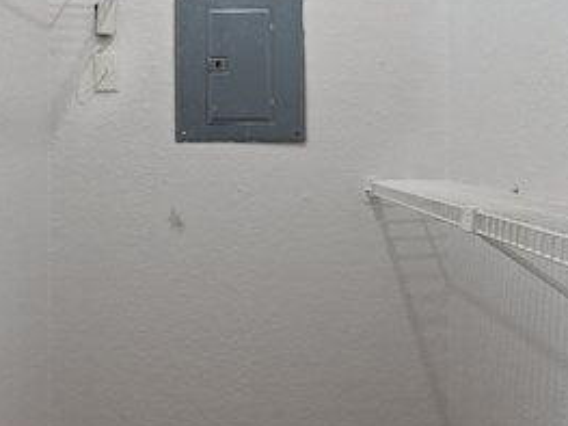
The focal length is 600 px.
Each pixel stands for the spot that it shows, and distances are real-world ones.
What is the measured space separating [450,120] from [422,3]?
0.37 metres

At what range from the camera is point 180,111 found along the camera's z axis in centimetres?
178

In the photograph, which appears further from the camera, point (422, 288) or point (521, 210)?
point (422, 288)

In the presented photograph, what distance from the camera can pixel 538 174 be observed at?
135cm

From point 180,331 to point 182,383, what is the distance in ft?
0.51

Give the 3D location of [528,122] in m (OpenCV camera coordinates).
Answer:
(0.54, -0.21, 1.38)

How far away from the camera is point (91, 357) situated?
72.1 inches

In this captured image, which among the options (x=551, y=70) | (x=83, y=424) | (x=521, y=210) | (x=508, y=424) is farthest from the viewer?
(x=83, y=424)

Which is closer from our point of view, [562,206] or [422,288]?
[562,206]

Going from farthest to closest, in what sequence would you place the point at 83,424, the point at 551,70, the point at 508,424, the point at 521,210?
the point at 83,424, the point at 508,424, the point at 551,70, the point at 521,210

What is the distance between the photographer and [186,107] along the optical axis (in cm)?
178

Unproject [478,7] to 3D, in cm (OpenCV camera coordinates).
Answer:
(52, -56, 161)

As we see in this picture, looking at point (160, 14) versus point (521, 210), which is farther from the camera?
point (160, 14)

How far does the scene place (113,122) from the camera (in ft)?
5.80

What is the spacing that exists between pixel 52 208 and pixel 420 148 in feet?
3.68

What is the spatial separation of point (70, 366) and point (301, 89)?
3.53ft

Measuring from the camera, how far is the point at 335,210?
1854 mm

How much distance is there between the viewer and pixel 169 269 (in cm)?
183

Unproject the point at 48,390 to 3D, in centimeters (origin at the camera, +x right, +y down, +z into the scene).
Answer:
(-70, 51, 181)

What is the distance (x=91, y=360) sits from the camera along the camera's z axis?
183 centimetres

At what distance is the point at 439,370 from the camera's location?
1937 millimetres

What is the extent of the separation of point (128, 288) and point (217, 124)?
56 cm

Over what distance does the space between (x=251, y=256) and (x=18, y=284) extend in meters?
0.66
